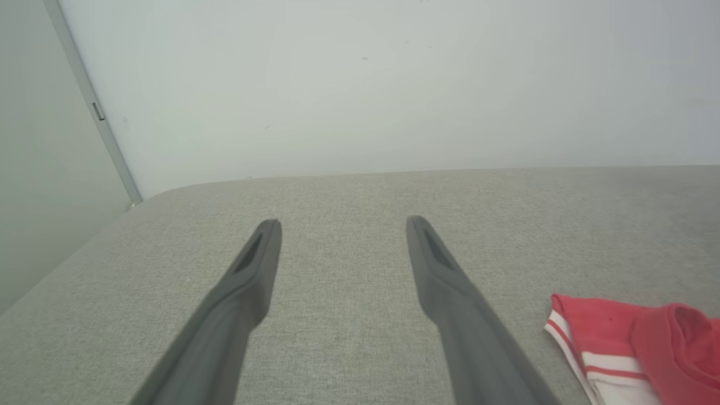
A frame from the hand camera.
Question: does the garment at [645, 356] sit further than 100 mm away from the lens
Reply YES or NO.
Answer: YES

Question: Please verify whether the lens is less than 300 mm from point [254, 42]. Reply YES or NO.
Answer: NO

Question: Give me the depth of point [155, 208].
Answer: About 471 mm

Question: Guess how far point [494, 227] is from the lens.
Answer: About 343 mm

